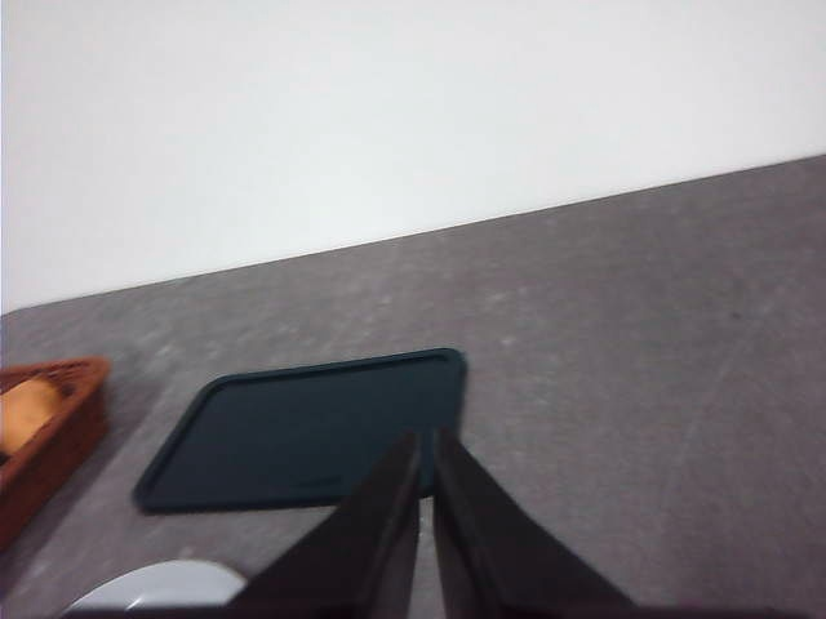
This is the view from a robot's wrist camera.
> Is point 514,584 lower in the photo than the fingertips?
Yep
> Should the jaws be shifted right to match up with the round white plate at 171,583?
Nope
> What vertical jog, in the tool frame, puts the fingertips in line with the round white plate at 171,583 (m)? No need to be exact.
down 0.23
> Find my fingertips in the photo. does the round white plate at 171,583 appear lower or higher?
Lower
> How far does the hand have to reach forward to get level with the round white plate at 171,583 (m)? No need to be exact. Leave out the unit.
0.19
